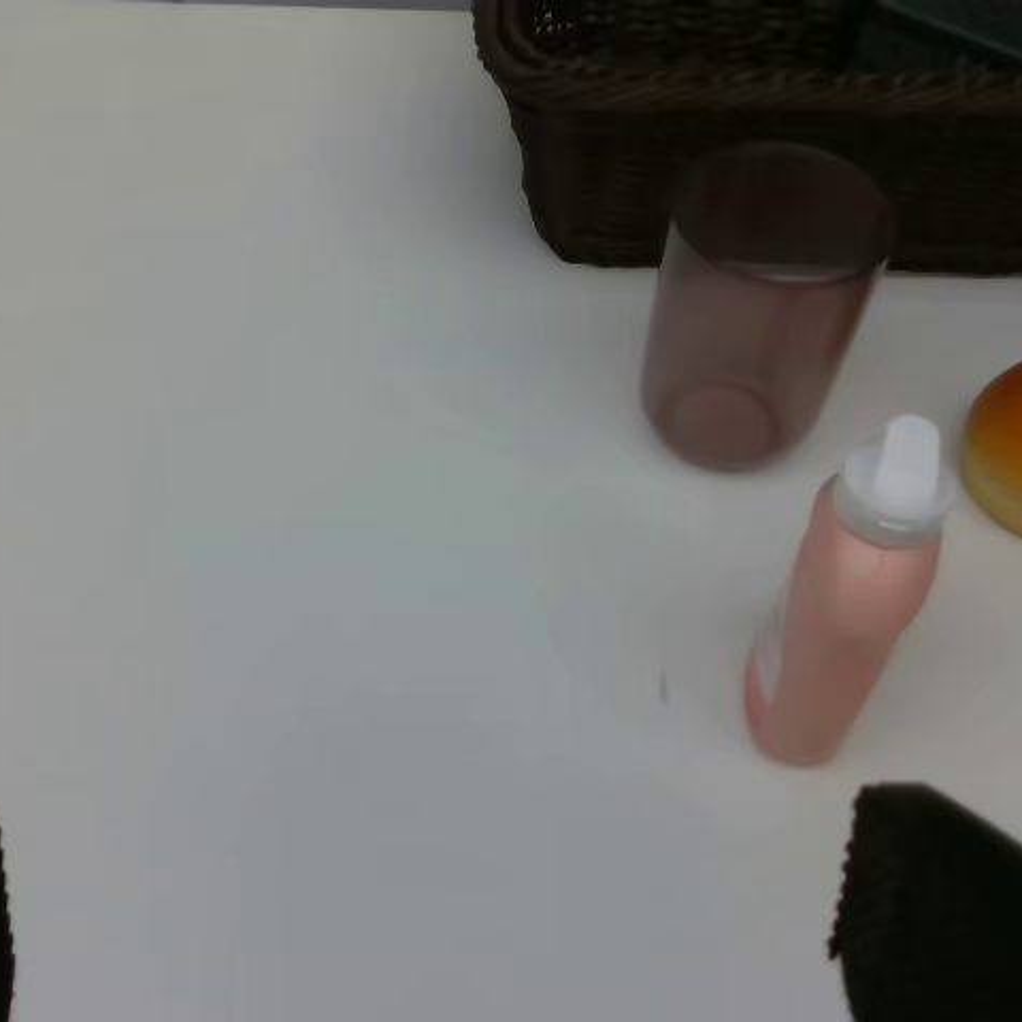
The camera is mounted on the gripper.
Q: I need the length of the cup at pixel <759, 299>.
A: Around 11.2 cm long.
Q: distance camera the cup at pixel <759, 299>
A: About 39.5 cm.
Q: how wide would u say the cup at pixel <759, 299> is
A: Around 6.2 cm across.
